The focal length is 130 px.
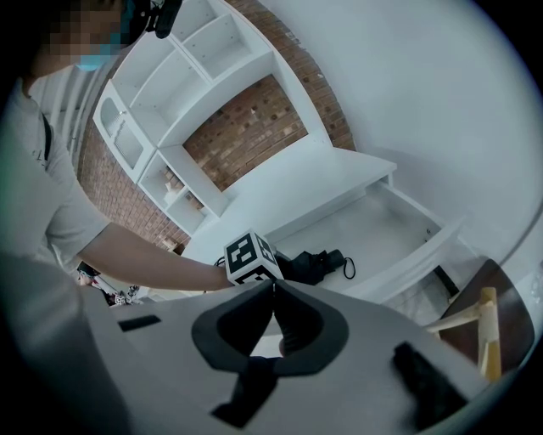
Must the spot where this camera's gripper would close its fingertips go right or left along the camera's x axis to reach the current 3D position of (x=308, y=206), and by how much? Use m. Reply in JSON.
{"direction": "right", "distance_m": 0.095}

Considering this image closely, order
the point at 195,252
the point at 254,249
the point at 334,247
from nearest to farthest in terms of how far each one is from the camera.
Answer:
the point at 254,249 < the point at 334,247 < the point at 195,252

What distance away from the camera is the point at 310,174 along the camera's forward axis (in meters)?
0.440

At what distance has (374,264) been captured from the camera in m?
0.227

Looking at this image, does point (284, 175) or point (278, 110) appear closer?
point (284, 175)

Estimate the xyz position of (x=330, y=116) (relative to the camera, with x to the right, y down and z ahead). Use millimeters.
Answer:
(388, -673, 697)

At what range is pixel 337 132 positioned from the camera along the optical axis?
757mm

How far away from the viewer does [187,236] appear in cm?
116.0

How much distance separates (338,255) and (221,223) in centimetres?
55.0

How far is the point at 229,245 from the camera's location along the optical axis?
20.4 cm

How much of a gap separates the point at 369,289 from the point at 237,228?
0.428 m

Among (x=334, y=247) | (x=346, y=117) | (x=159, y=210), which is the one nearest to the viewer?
(x=334, y=247)

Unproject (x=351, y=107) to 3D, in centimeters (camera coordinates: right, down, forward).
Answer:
(47.5, -65.8, 56.1)

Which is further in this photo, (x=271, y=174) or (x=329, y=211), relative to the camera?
(x=271, y=174)

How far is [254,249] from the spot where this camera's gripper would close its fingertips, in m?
0.074

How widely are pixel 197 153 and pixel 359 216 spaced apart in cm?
102.0

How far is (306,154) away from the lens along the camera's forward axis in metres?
0.639

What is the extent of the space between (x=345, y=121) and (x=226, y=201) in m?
1.020

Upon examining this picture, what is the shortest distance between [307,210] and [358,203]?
0.215 metres

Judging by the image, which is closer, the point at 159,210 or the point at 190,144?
the point at 190,144

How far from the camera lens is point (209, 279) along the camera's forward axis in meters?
0.192

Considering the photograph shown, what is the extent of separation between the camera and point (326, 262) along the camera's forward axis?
26.0 centimetres

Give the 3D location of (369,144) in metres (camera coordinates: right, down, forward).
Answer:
(0.610, -0.452, 0.636)

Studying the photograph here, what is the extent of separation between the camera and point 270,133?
0.759 m

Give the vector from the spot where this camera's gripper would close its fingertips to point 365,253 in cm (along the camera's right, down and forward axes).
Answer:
(22.4, 3.5, 15.2)

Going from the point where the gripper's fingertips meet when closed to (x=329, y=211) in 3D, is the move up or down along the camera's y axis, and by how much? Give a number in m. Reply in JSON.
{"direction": "up", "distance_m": 0.070}

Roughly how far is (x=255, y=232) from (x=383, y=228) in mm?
317
